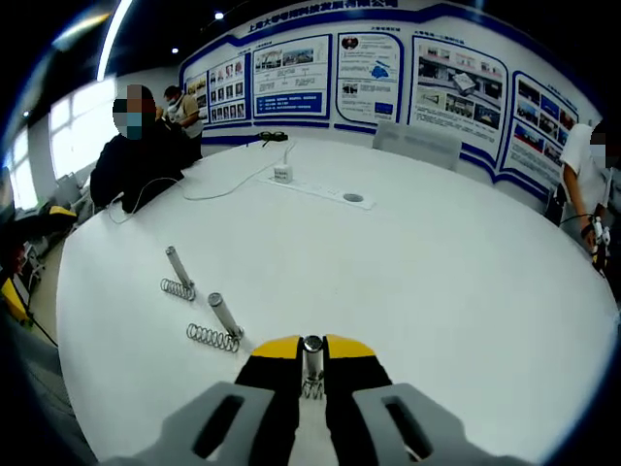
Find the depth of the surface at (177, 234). About 293 mm
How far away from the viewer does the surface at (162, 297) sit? About 191 mm
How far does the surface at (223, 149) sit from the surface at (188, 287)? About 3677 mm
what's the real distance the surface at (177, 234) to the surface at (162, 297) About 139 mm
